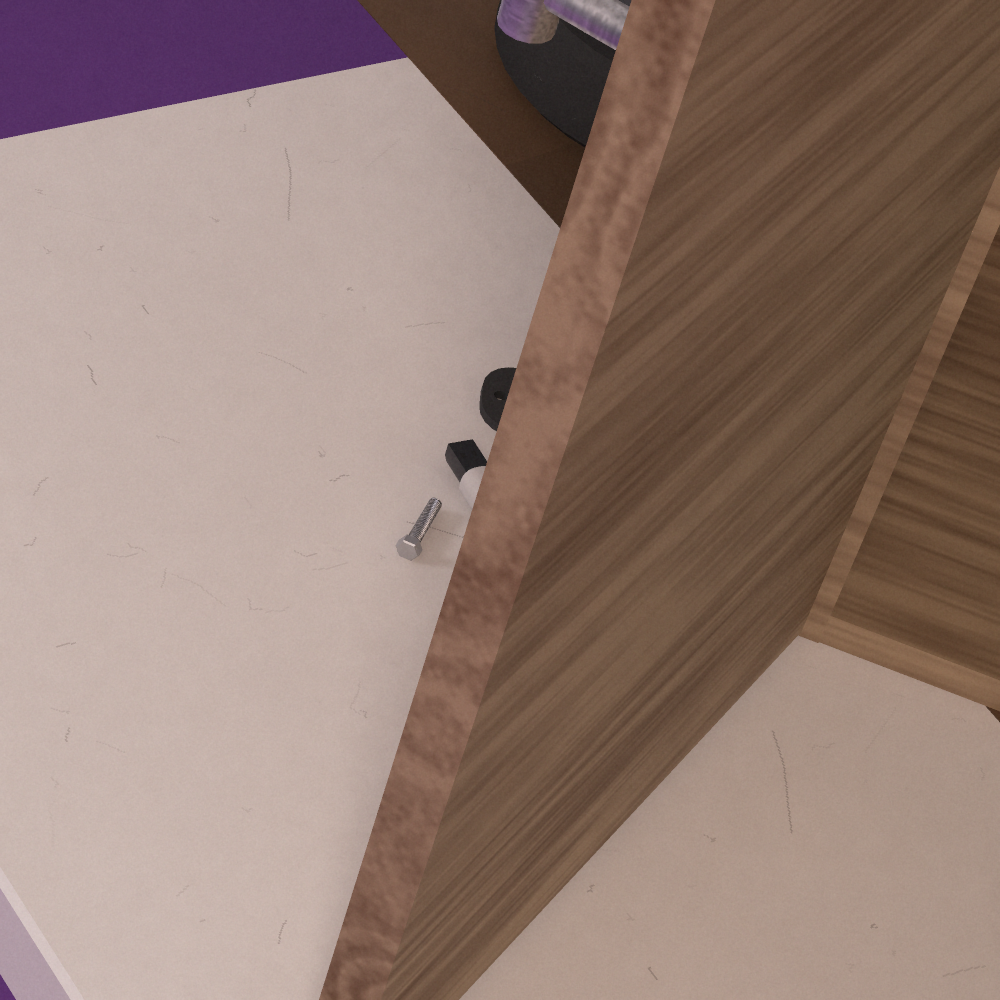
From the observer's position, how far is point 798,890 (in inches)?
32.00

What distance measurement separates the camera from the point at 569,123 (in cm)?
101.8

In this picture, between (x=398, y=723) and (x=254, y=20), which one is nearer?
(x=398, y=723)

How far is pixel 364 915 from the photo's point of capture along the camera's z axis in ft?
2.224

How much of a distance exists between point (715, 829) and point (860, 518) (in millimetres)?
95

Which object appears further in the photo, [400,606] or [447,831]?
[400,606]

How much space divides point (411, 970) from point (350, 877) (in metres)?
0.085

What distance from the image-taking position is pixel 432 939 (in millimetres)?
700

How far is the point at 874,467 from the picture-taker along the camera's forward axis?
837 mm

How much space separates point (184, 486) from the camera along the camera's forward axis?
0.868 m

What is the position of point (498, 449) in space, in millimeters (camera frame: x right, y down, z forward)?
(0, -9, 588)

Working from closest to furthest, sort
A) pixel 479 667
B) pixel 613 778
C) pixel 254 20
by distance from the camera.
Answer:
1. pixel 479 667
2. pixel 613 778
3. pixel 254 20

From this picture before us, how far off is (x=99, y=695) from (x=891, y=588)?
0.752 feet

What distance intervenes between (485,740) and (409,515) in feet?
0.793

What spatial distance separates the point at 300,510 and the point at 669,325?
0.966 feet

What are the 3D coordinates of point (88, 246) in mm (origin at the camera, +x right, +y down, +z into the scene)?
(-122, -75, 932)

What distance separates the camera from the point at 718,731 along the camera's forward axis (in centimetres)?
84.8

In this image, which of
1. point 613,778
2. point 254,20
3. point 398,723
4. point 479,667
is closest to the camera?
point 479,667

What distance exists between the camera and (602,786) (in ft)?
2.510

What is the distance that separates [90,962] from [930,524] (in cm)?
29.6

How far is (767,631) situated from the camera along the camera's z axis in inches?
32.92

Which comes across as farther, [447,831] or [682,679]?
[682,679]

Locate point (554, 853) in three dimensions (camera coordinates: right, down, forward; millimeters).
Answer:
(13, 85, 760)
